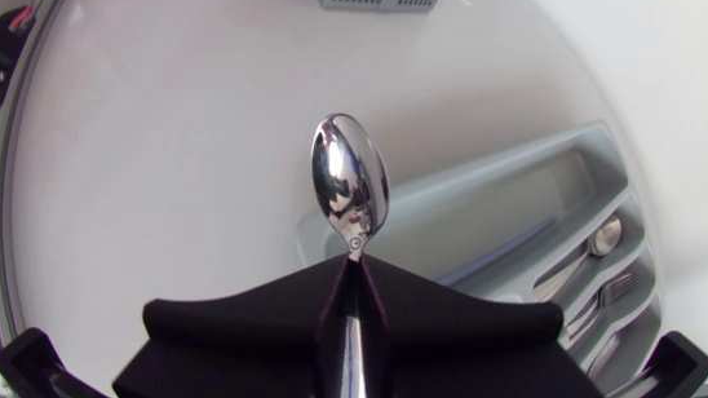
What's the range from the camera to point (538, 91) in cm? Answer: 31.2 centimeters.
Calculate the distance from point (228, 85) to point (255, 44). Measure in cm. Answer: 5.4 centimeters.
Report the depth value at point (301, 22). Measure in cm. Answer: 25.4 centimeters.
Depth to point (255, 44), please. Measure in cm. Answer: 23.3 centimeters.
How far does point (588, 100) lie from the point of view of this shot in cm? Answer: 35.7 centimeters.
